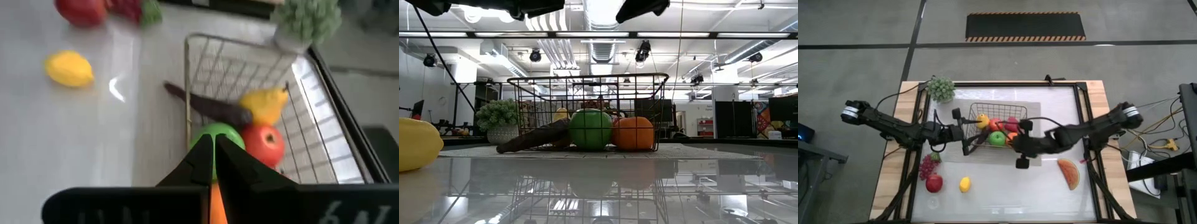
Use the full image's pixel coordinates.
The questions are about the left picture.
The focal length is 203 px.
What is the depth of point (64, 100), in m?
0.314
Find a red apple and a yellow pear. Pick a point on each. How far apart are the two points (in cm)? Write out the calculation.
Red apple: at (265, 143), depth ≈ 28.9 cm
Yellow pear: at (265, 106), depth ≈ 31.4 cm
Difference across the image ≈ 5.5 cm
Depth difference = 31.4 − 28.9 = 2.5 cm
Distance = √(difference across the image² + depth difference²) = √(5.5² + 2.5²) = 6.0 cm
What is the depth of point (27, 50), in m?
0.337
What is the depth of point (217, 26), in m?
0.497
